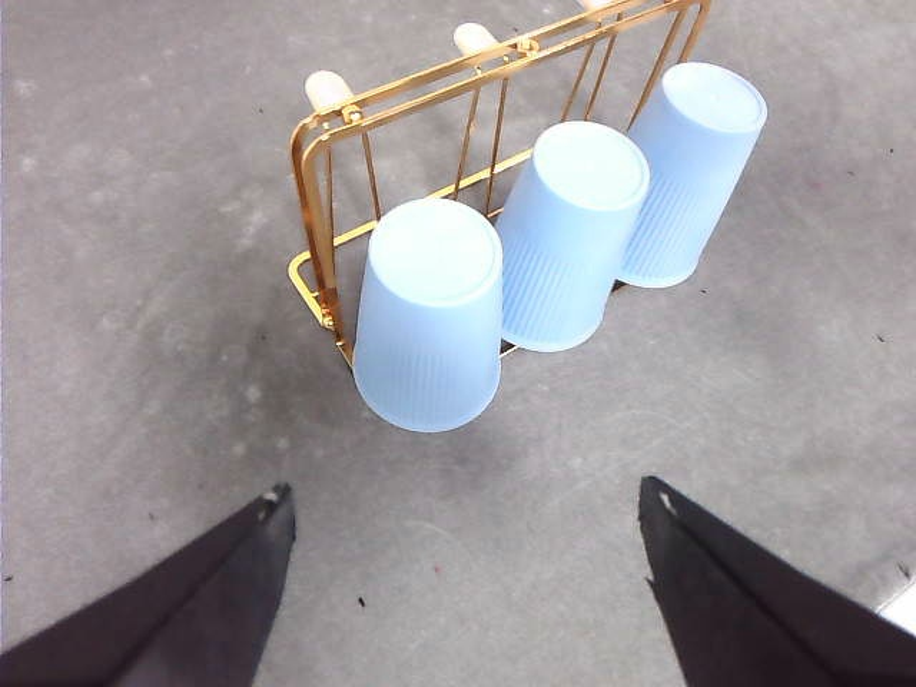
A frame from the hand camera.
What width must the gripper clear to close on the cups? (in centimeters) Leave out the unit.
6.0

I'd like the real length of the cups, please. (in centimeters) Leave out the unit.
10.8

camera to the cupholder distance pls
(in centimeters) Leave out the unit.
30.5

